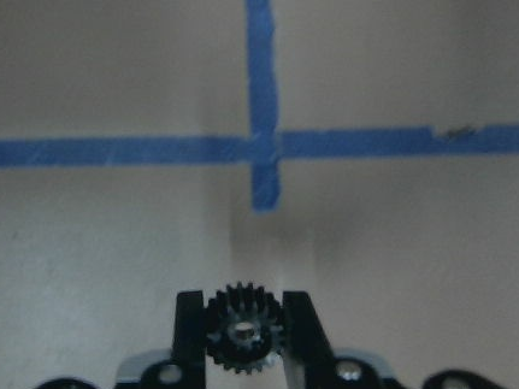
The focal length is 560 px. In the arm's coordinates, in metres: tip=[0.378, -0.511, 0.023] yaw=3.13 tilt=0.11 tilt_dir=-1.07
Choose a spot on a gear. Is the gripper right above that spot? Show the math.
Gear: pixel (245, 317)
Going straight down, the gripper lands at: (242, 326)
Gap right in the picture ~ 0.000 m
Gap up in the picture ~ 0.007 m
Picture right, in the arm's axes = (cos(yaw), sin(yaw)) = (cos(3.13), sin(3.13)) = (-1.000, 0.012)
Picture up, in the arm's axes = (-sin(yaw), cos(yaw)) = (-0.012, -1.000)
Move = gap right * picture right + gap up * picture up = 0.000 * (-1.000, 0.012) + 0.007 * (-0.012, -1.000) = (0.000, -0.007) m
Target = tip + move = (0.378, -0.511) + (0.000, -0.007) = (0.378, -0.518) m
Length of the move = sqrt(0.000**2 + (-0.007)**2) = 0.007 m
Lined up (within 0.02 m)? 0.007 < 0.02, so yes
